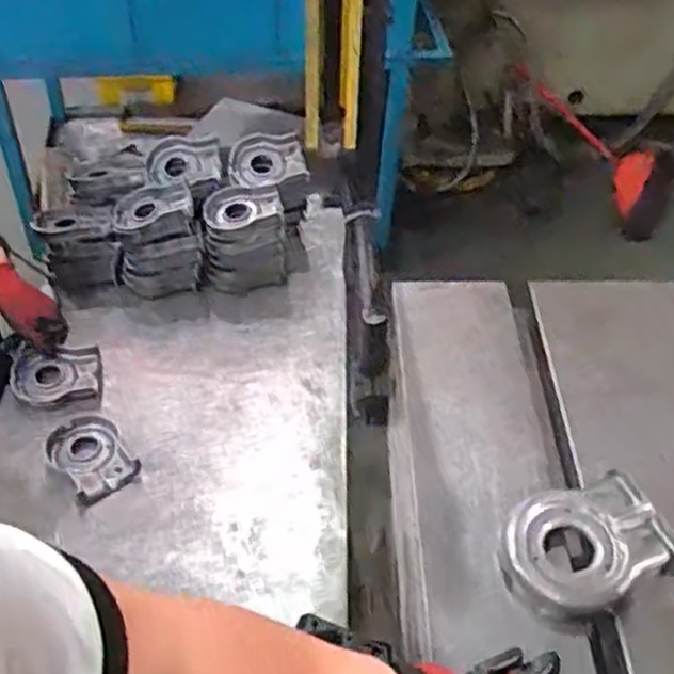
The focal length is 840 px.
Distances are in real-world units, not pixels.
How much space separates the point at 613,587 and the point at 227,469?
2.116 ft

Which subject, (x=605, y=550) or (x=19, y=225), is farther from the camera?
(x=19, y=225)

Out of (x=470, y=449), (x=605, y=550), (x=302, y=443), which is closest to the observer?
(x=605, y=550)

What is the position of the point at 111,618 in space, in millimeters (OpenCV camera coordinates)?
(-89, 111, 331)

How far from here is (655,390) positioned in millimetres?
785

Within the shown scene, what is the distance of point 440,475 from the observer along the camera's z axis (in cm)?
74.5

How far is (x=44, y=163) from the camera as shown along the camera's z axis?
235.9 cm

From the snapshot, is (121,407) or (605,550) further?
(121,407)

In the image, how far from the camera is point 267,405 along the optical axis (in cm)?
124.5

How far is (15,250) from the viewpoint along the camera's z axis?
1332 millimetres

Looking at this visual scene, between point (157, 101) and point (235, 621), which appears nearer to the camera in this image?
point (235, 621)

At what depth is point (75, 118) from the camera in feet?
8.86

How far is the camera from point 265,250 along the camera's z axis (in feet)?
4.43

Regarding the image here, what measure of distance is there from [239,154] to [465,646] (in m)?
0.99

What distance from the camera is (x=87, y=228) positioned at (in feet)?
4.34

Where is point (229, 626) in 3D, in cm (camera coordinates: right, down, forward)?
(-5.0, 13.5, 39.1)

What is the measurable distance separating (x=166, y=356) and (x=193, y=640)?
0.95 metres

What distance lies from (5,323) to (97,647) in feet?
3.24

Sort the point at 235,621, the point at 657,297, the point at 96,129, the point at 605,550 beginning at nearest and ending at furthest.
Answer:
the point at 235,621 → the point at 605,550 → the point at 657,297 → the point at 96,129

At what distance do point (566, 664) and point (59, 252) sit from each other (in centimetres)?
100.4

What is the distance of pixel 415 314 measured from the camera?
0.83 meters

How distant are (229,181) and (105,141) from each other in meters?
1.39

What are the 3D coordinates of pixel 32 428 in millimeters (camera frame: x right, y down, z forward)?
(-422, 126, 1153)
